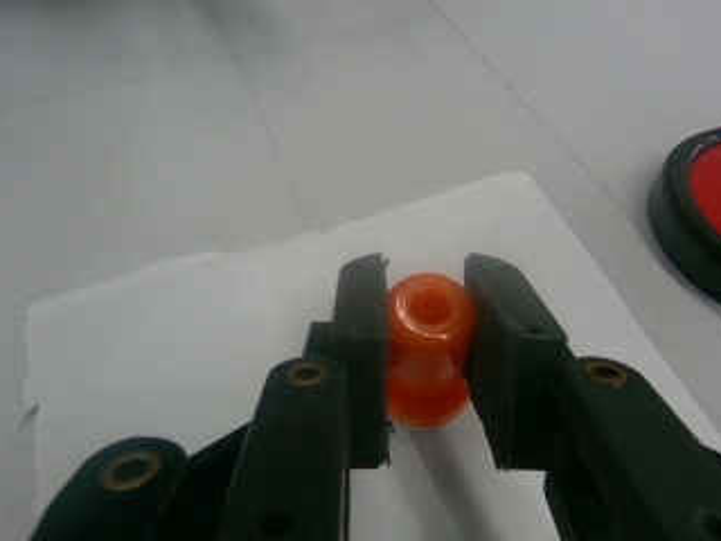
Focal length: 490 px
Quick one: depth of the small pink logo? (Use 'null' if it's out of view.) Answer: null
